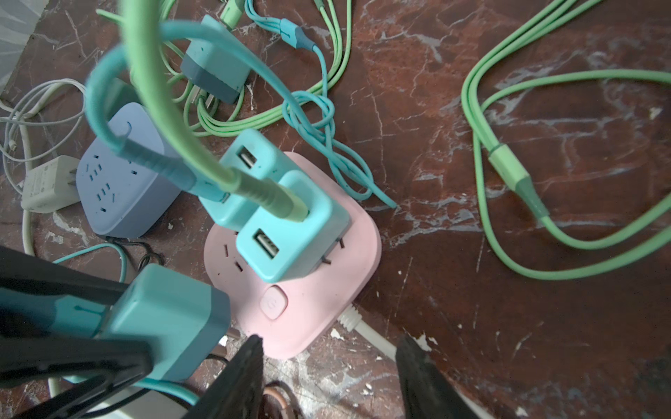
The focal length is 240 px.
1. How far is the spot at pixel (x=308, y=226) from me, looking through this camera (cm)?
About 8.9 cm
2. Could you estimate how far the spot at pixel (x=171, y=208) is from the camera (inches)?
About 8.7 in
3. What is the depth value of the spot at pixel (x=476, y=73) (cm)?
About 15.2 cm
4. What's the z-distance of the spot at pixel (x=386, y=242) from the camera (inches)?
About 6.0 in
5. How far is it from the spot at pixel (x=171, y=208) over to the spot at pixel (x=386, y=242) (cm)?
About 19.6 cm
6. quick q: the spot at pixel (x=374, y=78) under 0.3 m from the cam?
Yes
